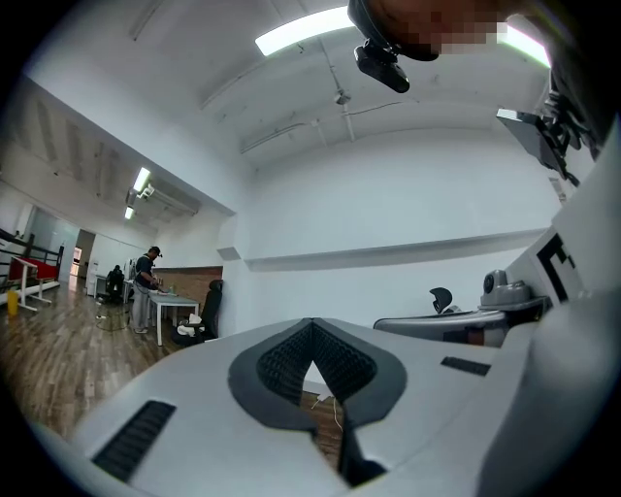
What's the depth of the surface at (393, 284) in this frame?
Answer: Its depth is about 129.4 cm.
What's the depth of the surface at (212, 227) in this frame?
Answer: Its depth is about 249.7 cm.
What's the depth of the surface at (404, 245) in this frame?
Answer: Its depth is about 122.2 cm.
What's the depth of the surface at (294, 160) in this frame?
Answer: Its depth is about 204.5 cm.
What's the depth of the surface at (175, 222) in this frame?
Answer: Its depth is about 343.5 cm.
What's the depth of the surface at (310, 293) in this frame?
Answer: Its depth is about 157.3 cm.
